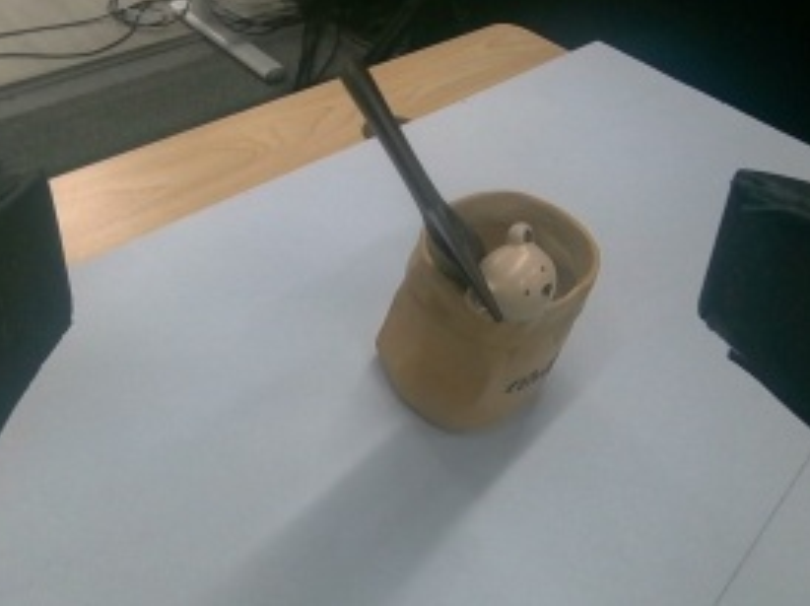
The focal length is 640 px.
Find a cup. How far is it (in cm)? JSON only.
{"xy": [465, 362], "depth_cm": 25.3}
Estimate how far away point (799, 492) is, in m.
0.281
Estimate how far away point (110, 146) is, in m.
1.451
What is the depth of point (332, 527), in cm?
24.8
